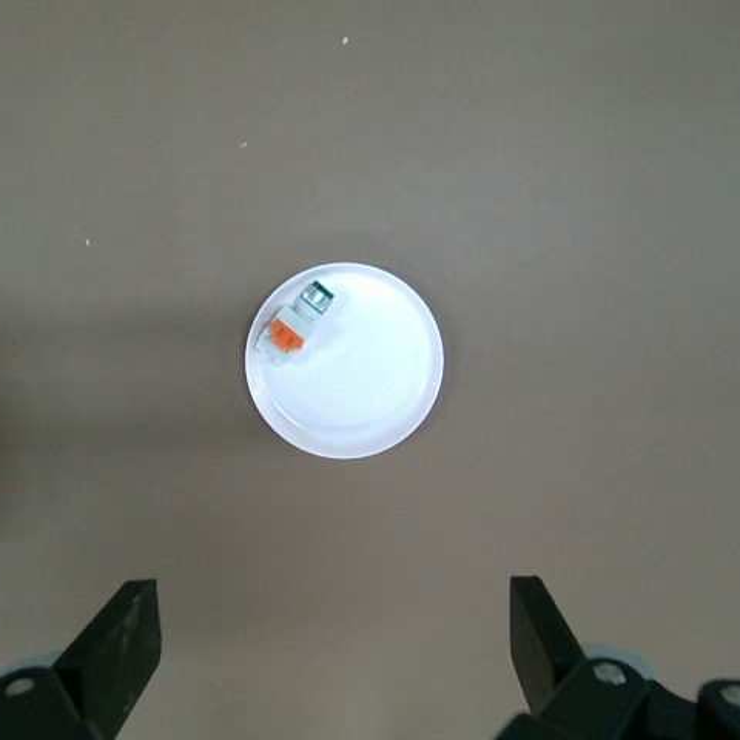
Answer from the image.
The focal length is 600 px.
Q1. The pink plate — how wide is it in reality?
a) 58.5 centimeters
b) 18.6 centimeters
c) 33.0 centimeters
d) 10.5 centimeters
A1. b

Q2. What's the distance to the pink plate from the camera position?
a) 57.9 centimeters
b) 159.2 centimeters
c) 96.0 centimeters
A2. a

